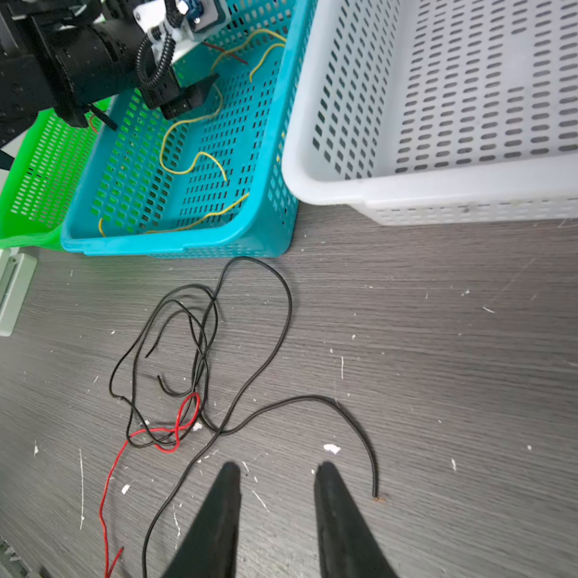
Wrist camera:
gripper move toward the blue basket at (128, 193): 18.8 centimetres left, 1.2 centimetres up, 33.1 centimetres forward.
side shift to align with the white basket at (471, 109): 15.3 centimetres right.
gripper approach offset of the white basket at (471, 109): 23.9 centimetres.
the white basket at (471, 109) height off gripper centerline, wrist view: 9.4 centimetres up.
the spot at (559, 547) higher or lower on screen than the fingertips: Lower.
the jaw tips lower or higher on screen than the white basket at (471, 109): Lower.
